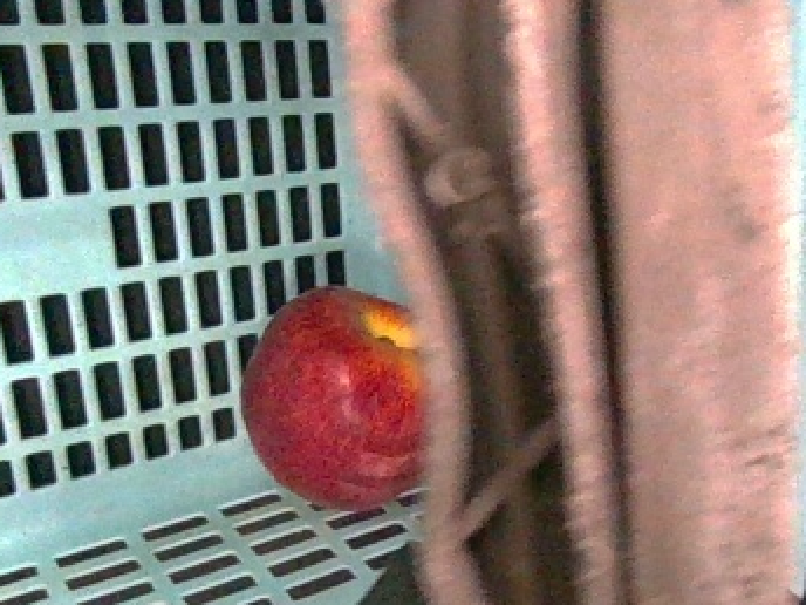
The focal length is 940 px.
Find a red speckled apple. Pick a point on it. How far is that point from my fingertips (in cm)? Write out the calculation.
Where the fingertips would meet: pixel (570, 569), depth ≈ 10.2 cm
Red speckled apple: pixel (336, 399), depth ≈ 32.5 cm
Ahead = object depth − fingertip depth = 32.5 − 10.2 = 22.3 cm
Right of the fingertips ≈ -6.2 cm
Down from the fingertips ≈ -1.2 cm
Total distance = √(ahead² + right² + down²) = √(22.3² + (-6.2)² + (-1.2)²) = 23.2 cm
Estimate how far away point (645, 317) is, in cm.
6.9
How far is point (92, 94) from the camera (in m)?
0.32
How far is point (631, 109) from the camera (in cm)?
6.7
